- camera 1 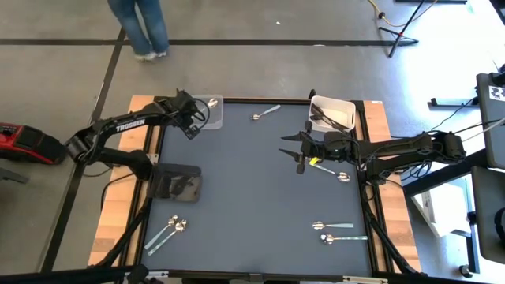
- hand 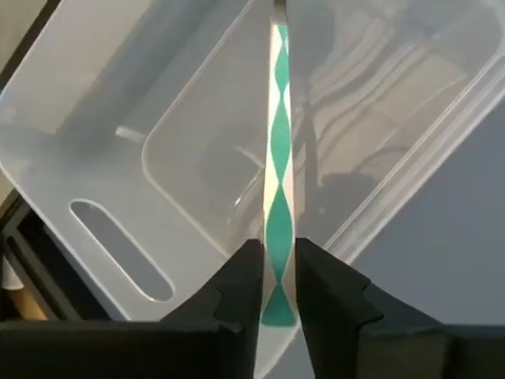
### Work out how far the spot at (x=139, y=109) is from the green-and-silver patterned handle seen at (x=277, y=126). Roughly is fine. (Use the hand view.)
104 millimeters.

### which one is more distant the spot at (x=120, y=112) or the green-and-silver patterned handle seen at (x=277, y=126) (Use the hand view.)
The spot at (x=120, y=112).

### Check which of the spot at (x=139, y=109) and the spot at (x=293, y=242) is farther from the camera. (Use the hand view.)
The spot at (x=139, y=109).

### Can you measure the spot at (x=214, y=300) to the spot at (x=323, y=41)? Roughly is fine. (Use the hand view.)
148 millimeters.

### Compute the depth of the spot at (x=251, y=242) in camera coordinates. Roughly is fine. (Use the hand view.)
101 millimeters.

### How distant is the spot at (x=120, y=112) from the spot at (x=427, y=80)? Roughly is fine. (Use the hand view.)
155 millimeters.

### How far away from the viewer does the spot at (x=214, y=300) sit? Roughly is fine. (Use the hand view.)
65 millimeters.

